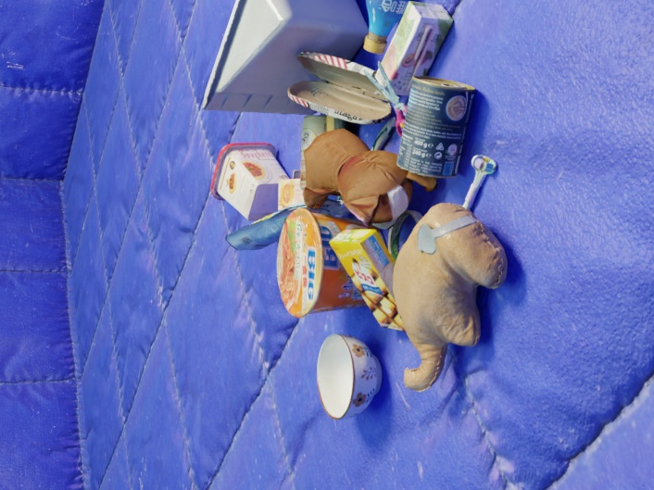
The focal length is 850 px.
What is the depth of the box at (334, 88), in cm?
119.3
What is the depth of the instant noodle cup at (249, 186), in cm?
150.3
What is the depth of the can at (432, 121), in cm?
101.6
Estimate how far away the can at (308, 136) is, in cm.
131.8
